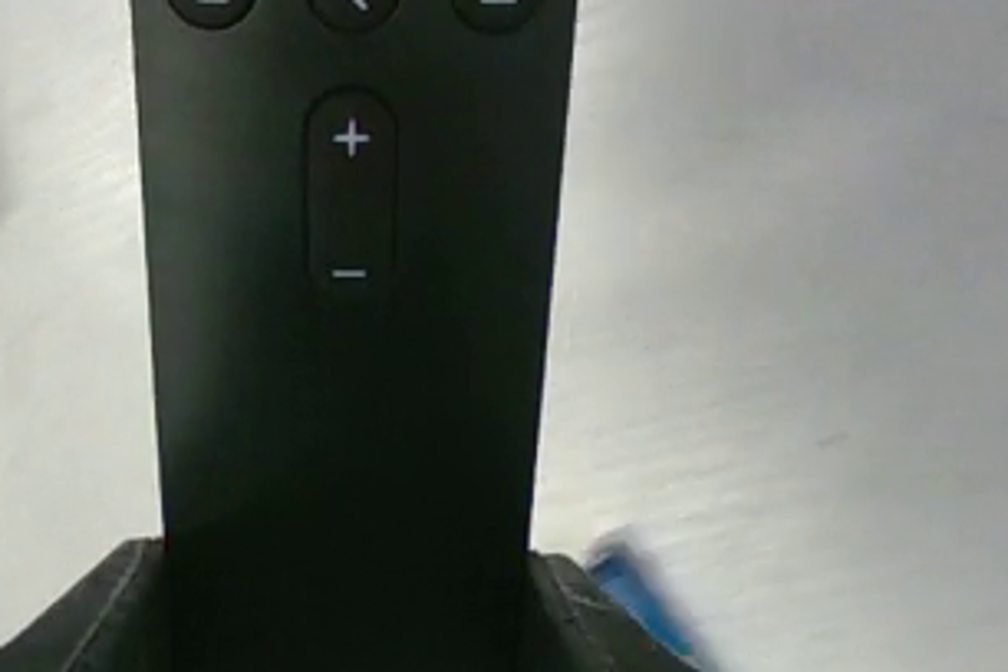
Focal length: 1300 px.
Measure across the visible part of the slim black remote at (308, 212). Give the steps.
True size ≈ 3.7 cm
Edge pixels: (146, 212), (555, 212)
Apparent size = 555 - 146 = 409 px
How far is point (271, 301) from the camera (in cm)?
12.1
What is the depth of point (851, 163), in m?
0.235
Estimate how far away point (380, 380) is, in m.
0.124
